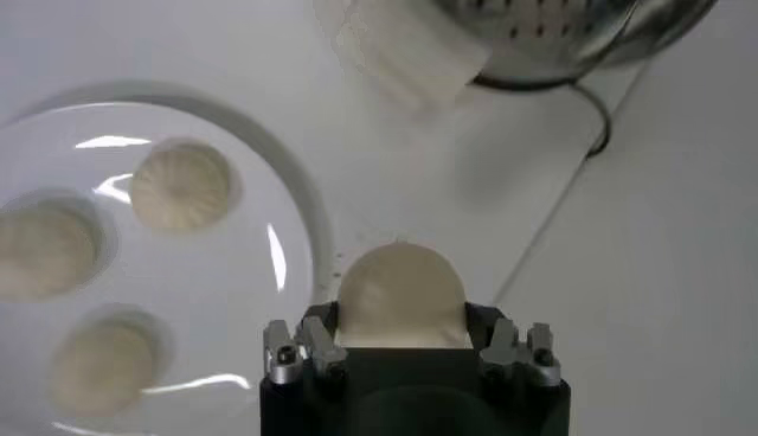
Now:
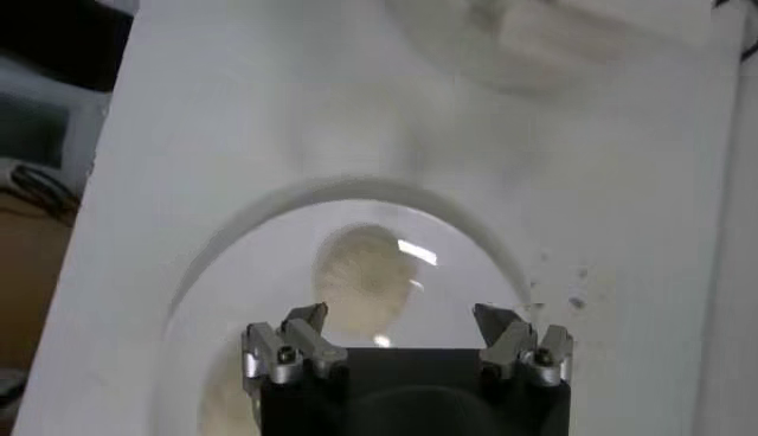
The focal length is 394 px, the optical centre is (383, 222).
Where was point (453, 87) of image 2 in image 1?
[338, 62]
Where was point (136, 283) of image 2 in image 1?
out of view
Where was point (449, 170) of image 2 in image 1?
[305, 131]
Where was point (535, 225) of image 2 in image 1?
[362, 208]
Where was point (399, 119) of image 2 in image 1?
[278, 69]
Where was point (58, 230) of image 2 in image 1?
out of view
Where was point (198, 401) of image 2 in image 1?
out of view
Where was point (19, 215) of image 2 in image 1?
out of view
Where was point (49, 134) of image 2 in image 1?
out of view
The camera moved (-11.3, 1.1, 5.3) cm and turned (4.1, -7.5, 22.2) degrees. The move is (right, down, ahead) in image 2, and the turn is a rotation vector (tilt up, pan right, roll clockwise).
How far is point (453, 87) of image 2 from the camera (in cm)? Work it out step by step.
In image 1: (338, 62)
Lens distortion: small
With the camera's turn undone = (338, 62) rotated by (-4.1, 7.5, -22.2) degrees = (339, 113)
Disparity in x = 339 - 453 = -114 px
Pixels from centre = 339 - 383 = -44 px
Depth = (focal length × move right - pixels from centre × move ahead) / disparity = (394 × (-11.3) - (-44) × 5.3) / (-114) = (-4452.2 - (-233.2)) / (-114) = -4219 / (-114) = 37.0 cm
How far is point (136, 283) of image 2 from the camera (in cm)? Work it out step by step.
In image 1: out of view, so can't triangulate
Depth ≈ 31.3 cm
